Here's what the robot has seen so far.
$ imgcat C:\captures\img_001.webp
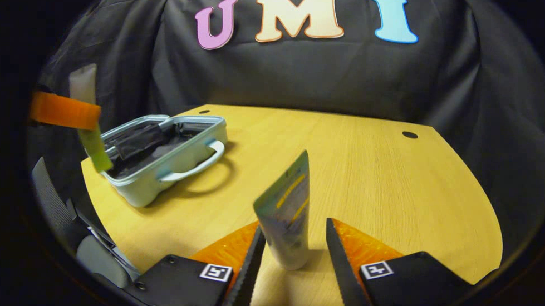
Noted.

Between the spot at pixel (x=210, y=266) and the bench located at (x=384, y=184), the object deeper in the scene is the bench located at (x=384, y=184).
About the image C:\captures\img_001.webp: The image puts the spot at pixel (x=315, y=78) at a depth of 63.1 centimetres.
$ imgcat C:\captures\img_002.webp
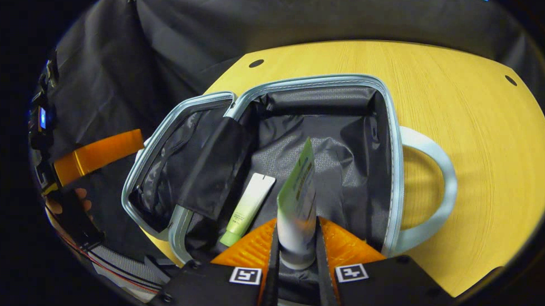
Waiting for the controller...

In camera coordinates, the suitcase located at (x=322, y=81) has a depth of 23.3 centimetres.
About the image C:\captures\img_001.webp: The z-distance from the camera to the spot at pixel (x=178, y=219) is 24.5 centimetres.
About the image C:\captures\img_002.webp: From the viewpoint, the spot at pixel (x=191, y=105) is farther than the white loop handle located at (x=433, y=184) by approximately 21.8 centimetres.
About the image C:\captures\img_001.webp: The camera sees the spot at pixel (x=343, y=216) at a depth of 23.7 centimetres.
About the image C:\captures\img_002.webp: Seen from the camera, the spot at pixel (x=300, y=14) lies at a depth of 38.2 centimetres.
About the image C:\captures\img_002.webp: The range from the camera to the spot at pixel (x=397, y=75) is 28.5 centimetres.
